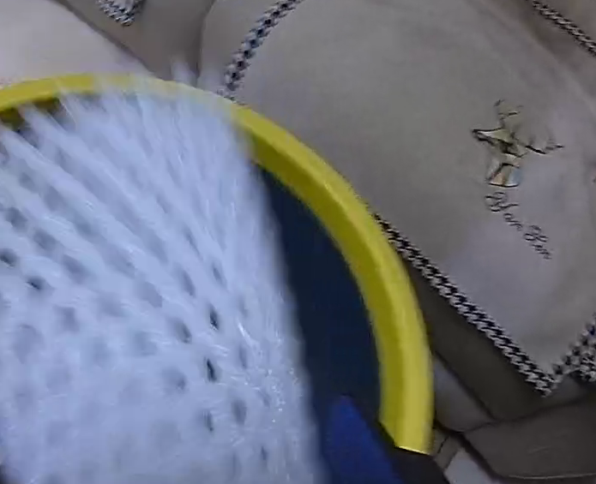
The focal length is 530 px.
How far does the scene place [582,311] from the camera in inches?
24.27

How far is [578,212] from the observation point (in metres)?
0.652

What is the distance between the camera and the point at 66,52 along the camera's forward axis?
81.8cm

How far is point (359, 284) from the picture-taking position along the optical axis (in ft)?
0.713

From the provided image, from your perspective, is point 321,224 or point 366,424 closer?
point 366,424

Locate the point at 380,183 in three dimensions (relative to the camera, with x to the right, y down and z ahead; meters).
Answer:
(0.104, -0.071, 0.649)

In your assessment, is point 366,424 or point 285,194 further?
point 285,194

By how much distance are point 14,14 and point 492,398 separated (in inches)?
41.57

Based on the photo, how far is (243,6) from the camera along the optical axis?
668mm

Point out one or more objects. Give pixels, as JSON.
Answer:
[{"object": "white foam net sleeve", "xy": [136, 375]}]

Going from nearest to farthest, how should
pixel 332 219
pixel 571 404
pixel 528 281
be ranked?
pixel 332 219 → pixel 528 281 → pixel 571 404

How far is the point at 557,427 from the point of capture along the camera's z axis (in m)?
0.721

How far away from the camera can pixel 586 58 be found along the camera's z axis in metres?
0.855

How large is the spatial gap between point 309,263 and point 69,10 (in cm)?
90.0

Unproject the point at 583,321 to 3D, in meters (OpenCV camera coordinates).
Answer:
(0.382, 0.094, 0.615)

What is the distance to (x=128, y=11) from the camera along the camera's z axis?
719mm

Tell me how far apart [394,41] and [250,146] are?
1.730 ft

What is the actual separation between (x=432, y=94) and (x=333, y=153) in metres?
0.155
